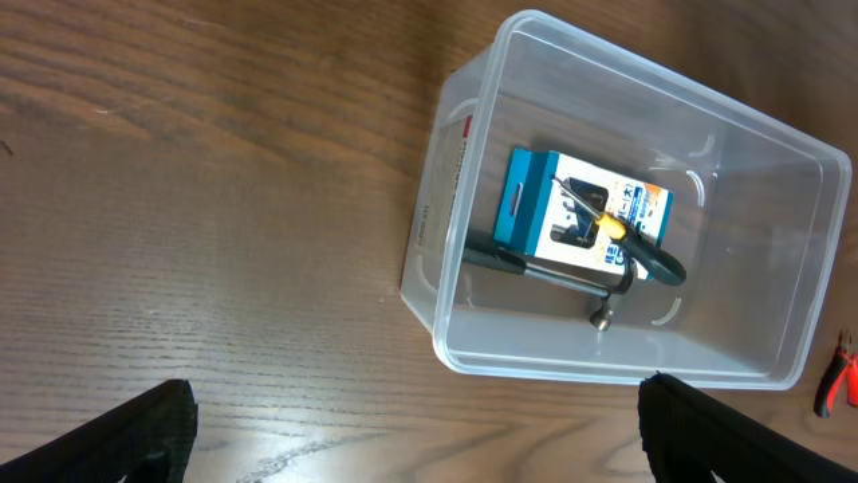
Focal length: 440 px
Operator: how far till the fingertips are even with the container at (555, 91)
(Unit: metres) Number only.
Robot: 0.254
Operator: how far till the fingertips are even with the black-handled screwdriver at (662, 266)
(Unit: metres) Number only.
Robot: 0.227
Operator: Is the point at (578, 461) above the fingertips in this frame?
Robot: no
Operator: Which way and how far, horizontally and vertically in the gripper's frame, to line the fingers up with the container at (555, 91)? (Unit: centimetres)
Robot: 8.7 to the right; 3.2 up
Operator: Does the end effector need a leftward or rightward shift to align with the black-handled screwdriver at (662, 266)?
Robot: right
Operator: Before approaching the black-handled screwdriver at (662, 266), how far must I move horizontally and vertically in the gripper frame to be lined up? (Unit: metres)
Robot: 0.180 to the right; 0.094 down
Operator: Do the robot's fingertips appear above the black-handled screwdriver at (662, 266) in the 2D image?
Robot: no
